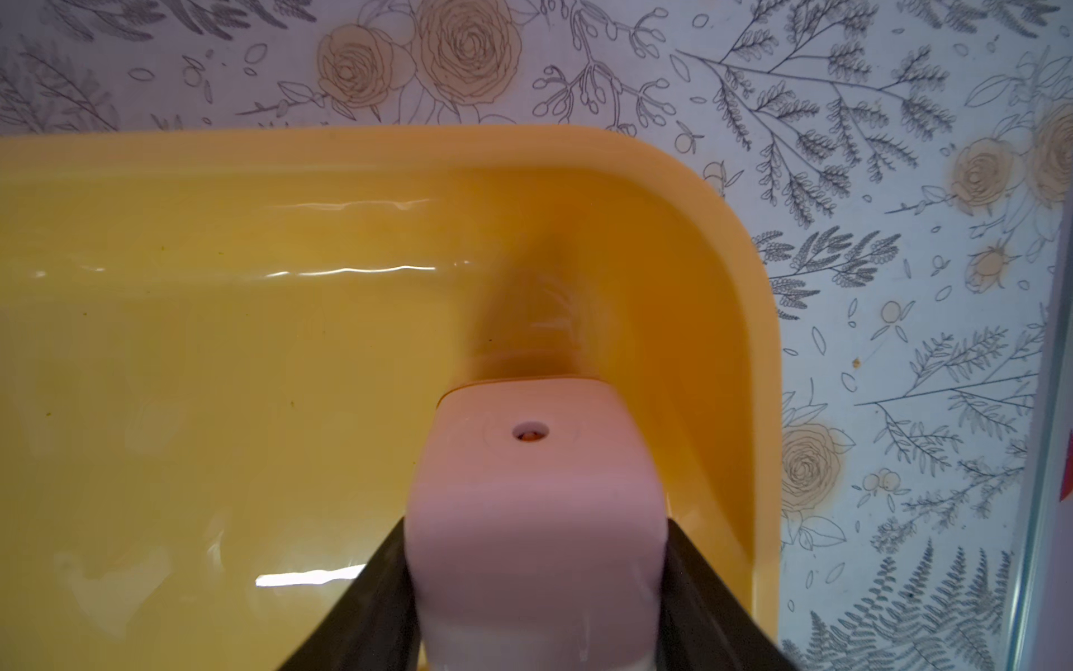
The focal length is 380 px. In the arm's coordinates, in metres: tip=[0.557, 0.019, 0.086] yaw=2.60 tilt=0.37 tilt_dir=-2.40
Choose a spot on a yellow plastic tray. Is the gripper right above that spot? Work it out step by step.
Yellow plastic tray: pixel (247, 285)
Spot straight below the gripper: (515, 437)
Gap right in the picture ≈ -0.101 m
Gap up in the picture ≈ 0.059 m
Picture right, in the arm's axes = (cos(yaw), sin(yaw)) = (cos(2.60), sin(2.60)) = (-0.857, 0.516)
Picture up, in the arm's axes = (-sin(yaw), cos(yaw)) = (-0.516, -0.857)
Move = gap right × picture right + gap up × picture up = -0.101 × (-0.857, 0.516) + 0.059 × (-0.516, -0.857) = (0.056, -0.103) m
Goal = tip + move = (0.557, 0.019) + (0.056, -0.103) = (0.613, -0.084) m
Distance to move = √(0.056² + (-0.103)²) = 0.117 m
Lined up (within 0.02 m)? 0.117 ≥ 0.02, so no
